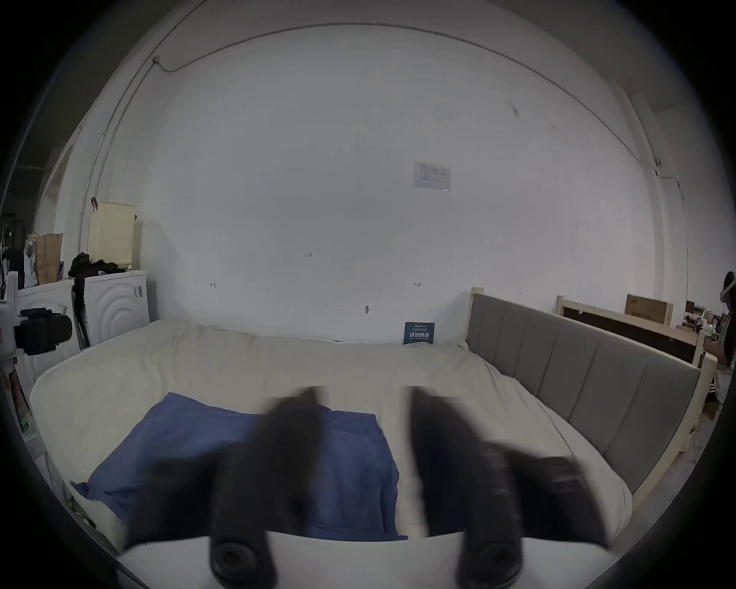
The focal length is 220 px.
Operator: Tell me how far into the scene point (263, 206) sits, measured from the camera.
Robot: 109.3cm
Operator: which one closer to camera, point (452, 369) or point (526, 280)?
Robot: Point (452, 369)
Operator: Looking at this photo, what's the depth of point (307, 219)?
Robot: 111.4cm
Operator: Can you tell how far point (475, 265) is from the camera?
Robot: 117.4cm
